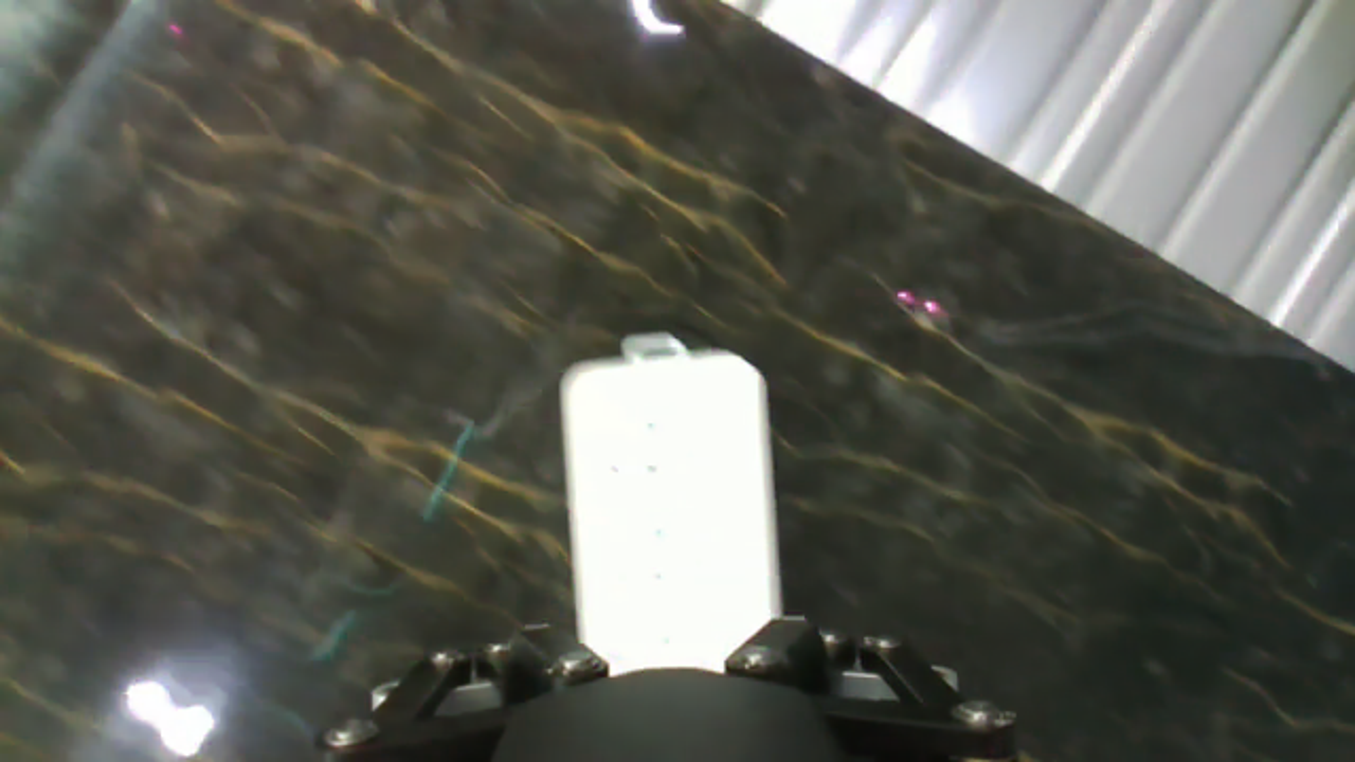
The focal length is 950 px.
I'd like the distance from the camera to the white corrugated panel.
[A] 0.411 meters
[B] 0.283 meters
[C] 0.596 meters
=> A
